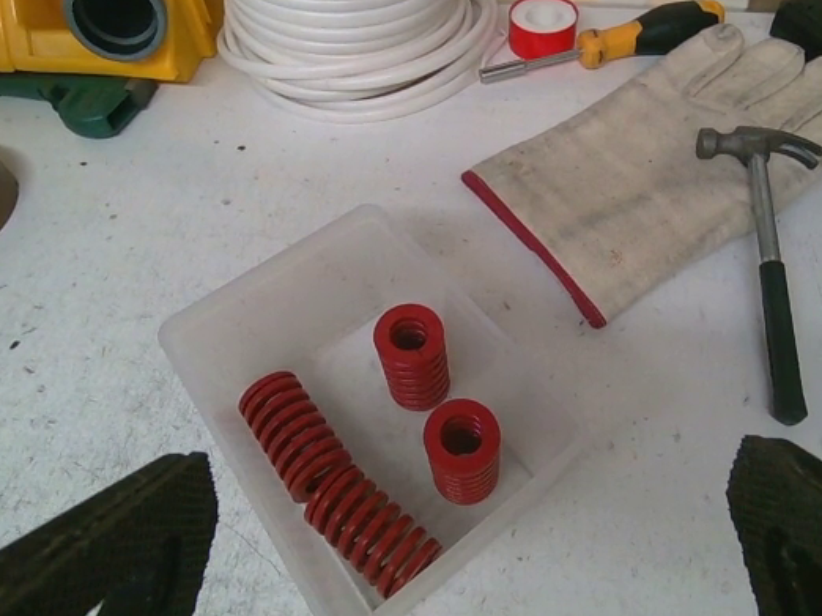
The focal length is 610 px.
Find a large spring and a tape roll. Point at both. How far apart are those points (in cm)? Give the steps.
Large spring: at (373, 534), depth: about 23.6 cm
Tape roll: at (542, 18), depth: about 44.4 cm
Difference across the image: about 29.9 cm
Depth difference = 44.4 - 23.6 = 20.8 cm
Straight-line distance = sqrt(difference across the image^2 + depth difference^2) = sqrt(29.9^2 + 20.8^2) = 36.4 cm
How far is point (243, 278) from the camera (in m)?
0.26
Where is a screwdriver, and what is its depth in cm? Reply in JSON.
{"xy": [674, 22], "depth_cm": 42.7}
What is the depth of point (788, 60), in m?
0.40
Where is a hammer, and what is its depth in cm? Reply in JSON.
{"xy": [751, 144], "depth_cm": 34.4}
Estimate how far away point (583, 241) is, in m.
0.33
